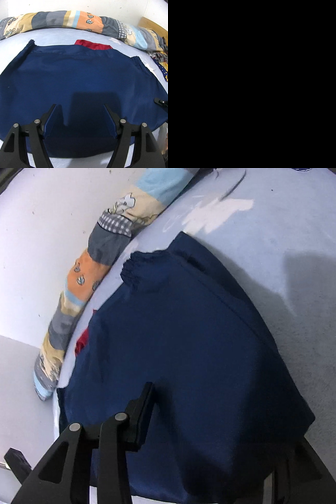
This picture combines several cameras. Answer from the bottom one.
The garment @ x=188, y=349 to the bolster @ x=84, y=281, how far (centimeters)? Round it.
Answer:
~53 cm
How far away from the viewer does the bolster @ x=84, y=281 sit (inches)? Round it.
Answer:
Depth: 19 in.
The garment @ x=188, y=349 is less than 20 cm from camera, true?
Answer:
Yes.
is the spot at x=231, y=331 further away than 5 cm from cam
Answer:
Yes.
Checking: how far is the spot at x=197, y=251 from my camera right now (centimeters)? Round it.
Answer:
Depth: 14 cm.
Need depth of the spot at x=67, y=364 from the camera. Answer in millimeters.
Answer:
Roughly 584 mm from the viewpoint.
